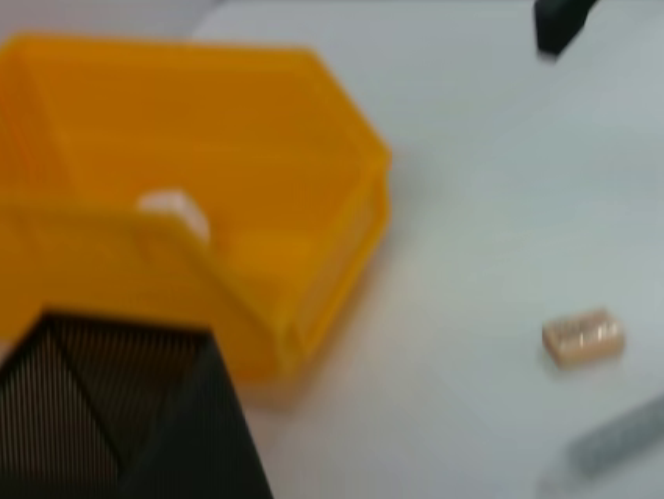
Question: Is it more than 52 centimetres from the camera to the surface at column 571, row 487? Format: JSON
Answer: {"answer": false}

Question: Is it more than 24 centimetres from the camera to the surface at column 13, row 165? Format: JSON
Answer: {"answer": true}

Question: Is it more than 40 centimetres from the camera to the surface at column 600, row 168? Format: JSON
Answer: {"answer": true}

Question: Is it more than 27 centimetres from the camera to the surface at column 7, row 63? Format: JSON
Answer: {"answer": true}

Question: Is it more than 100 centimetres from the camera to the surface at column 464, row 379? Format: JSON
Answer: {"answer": false}

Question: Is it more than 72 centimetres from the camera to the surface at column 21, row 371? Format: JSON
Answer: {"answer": false}

